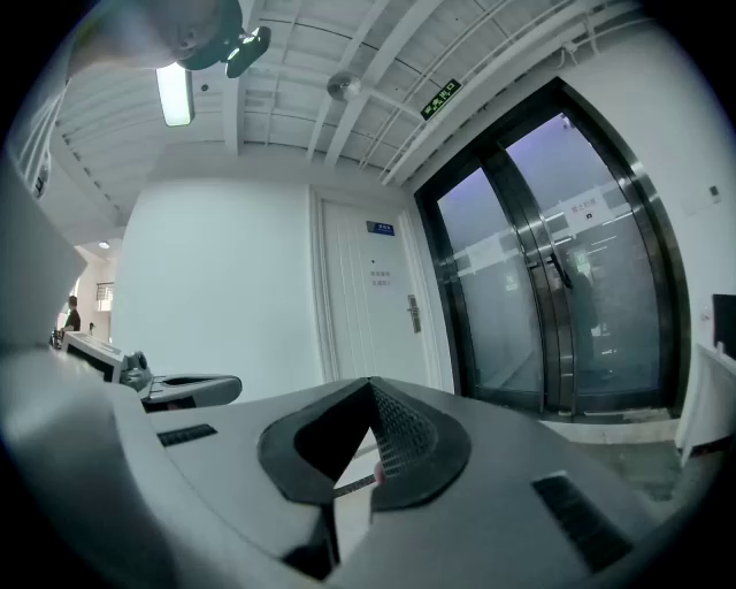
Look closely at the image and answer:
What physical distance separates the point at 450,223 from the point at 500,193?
575 millimetres

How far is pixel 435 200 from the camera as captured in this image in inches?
67.72

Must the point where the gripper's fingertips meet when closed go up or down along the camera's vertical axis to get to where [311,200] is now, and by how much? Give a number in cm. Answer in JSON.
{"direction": "up", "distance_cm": 75.2}

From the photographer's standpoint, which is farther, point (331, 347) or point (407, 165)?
point (407, 165)

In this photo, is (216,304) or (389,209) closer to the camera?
(216,304)

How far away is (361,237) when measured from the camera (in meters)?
1.406

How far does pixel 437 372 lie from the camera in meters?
1.407

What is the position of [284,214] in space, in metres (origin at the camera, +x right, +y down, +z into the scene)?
(-0.612, -0.547, 1.099)

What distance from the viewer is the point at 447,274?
168.3 cm

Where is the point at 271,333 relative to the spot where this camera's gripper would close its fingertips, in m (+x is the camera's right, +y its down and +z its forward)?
(-0.569, 0.189, 0.810)

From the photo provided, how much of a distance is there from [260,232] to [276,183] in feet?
1.510

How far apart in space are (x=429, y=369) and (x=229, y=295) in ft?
5.277

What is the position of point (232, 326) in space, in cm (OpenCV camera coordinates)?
(-77.7, 19.5, 81.8)

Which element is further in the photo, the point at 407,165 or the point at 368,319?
the point at 407,165

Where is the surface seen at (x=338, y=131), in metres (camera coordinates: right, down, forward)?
(-0.257, -1.277, 1.083)

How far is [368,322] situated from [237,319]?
2.821ft

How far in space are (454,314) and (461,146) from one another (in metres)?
1.630

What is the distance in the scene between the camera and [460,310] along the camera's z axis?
1.569m

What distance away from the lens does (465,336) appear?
1528 mm

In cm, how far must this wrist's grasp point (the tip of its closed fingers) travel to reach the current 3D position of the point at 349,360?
112.6

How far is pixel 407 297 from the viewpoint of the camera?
149.4 centimetres

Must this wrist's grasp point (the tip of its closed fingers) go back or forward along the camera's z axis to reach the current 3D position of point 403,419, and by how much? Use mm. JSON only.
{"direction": "back", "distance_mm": 35}

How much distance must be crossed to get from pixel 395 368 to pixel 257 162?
199.8 cm

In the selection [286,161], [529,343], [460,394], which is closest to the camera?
[529,343]

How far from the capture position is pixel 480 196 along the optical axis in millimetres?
1280

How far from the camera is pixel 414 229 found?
1.694m

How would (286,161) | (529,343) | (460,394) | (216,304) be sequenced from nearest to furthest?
1. (216,304)
2. (529,343)
3. (286,161)
4. (460,394)
